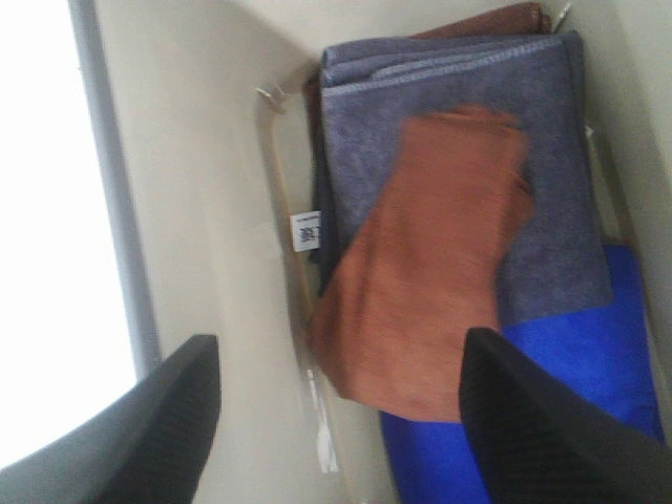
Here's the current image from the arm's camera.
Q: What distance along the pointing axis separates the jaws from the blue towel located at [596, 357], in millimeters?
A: 145 mm
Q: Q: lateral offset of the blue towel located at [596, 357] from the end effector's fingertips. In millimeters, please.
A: 147 mm to the right
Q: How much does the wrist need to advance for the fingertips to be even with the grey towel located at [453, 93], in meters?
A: 0.235 m
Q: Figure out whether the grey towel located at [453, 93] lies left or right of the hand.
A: right
